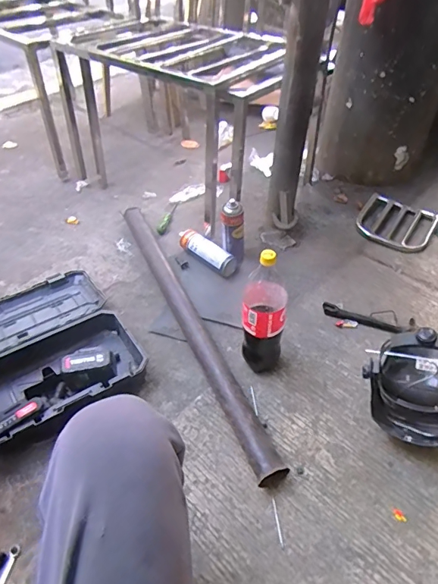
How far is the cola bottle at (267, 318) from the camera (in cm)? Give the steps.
Edges: (269, 248), (257, 373)
Physical span ≈ 27.7 cm
Span in pixels = √((269 - 257)² + (373 - 248)²) = 126 px
Focal length ≈ 430 px
Depth = focal length × physical span / span in pixels = 430 × 27.7 / 126 = 94.5 cm
